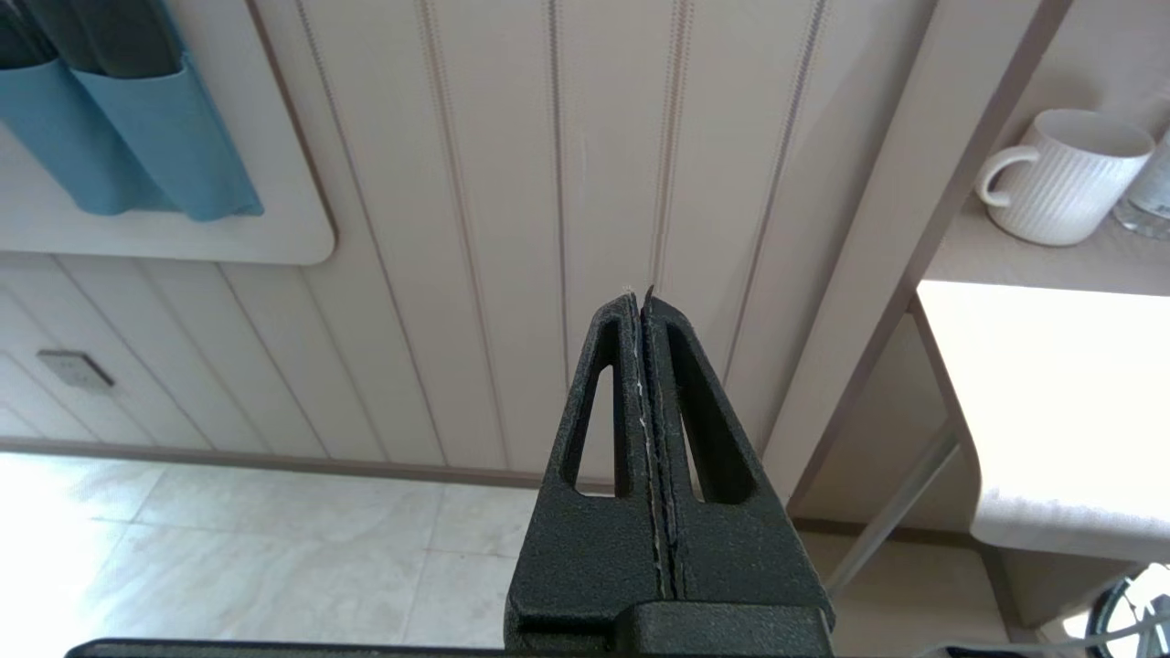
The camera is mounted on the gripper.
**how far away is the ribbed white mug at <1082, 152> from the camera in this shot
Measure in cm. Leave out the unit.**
46.2

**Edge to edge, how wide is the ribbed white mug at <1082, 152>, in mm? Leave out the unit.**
89

